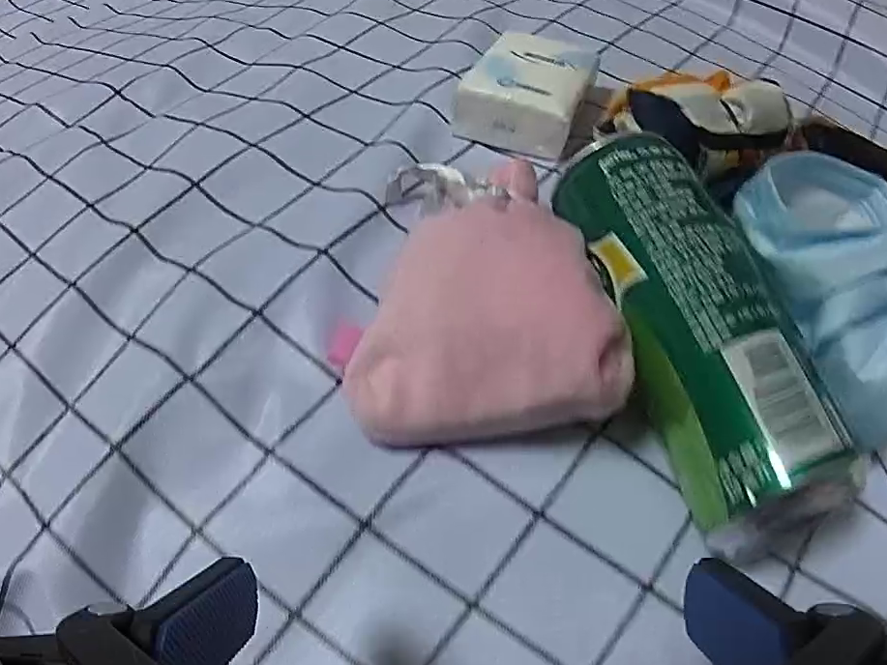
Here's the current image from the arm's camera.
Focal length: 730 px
Which way, left or right in the image, would the pink cloth pouch at 498,333 be shoved if the blue face mask at 847,259 were pushed straight into it? left
If the image were mirrored left to right before planning, on which side, left or right, would the blue face mask at 847,259 appear? left
